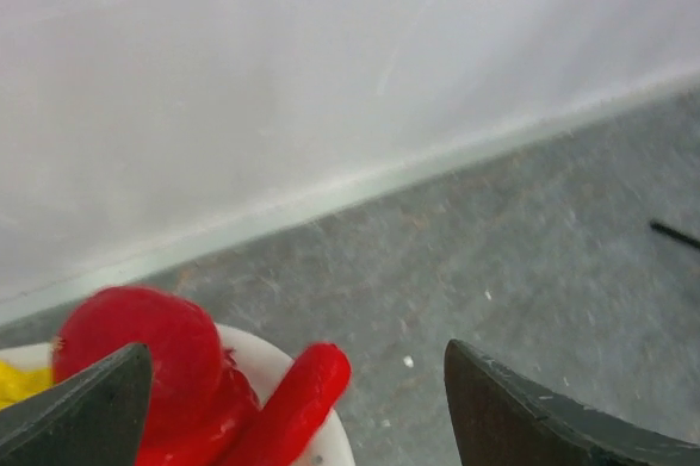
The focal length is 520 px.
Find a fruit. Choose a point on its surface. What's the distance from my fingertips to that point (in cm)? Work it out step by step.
Where the fingertips would meet: pixel (296, 352), depth ≈ 14.9 cm
Fruit: pixel (131, 315), depth ≈ 21.5 cm
Forward = object depth - fingertip depth = 21.5 - 14.9 = 6.6 cm
Right of the fingertips ≈ -6.9 cm
Down from the fingertips ≈ -0.7 cm
Straight-line distance = √(forward² + right² + down²) = √(6.6² + (-6.9)² + (-0.7)²) = 9.6 cm
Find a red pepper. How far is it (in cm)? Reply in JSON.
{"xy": [271, 443], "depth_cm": 24.3}
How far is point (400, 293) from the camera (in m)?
0.45
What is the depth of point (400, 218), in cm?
48.0
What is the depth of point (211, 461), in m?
0.26
